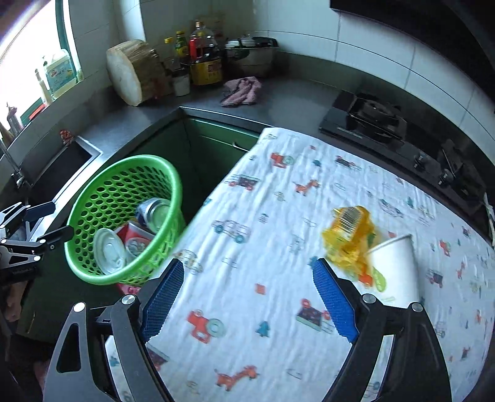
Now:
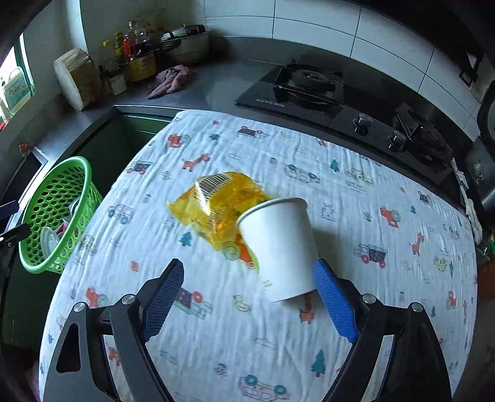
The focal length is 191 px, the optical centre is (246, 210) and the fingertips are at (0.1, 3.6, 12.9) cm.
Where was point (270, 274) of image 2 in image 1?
[395, 292]
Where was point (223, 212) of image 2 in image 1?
[358, 242]
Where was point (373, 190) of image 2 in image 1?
[435, 224]
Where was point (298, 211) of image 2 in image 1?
[411, 245]
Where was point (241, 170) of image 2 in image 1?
[348, 201]
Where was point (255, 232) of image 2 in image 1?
[386, 261]
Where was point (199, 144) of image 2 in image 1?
[305, 169]
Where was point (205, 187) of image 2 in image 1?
[348, 219]
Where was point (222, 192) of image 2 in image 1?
[360, 224]
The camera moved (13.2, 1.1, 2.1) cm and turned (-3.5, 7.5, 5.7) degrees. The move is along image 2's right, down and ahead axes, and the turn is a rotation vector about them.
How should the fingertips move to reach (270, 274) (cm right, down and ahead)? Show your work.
Same point in image 1: (395, 292)
Lens distortion: too large to triangulate
Estimated depth ≈ 15.5 cm
Right of the camera ≈ 2.0 cm
Down from the camera ≈ 5.4 cm
Offset = (right, down, depth) - fingertips = (2.0, 5.4, 15.5) - (0.1, 3.6, 12.9) = (1.9, 1.8, 2.6) cm
Between the fingers? no
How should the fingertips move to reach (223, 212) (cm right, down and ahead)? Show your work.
Same point in image 1: (358, 242)
Lens distortion: too large to triangulate
Estimated depth ≈ 18.6 cm
Right of the camera = (x - centre x) * depth / focal length = (223 - 246) * 18.6 / 191 = -2.2 cm
Down from the camera = (y - centre y) * depth / focal length = (212 - 210) * 18.6 / 191 = 0.2 cm
Offset = (right, down, depth) - fingertips = (-2.2, 0.2, 18.6) - (0.1, 3.6, 12.9) = (-2.3, -3.4, 5.7) cm
Between the fingers? no
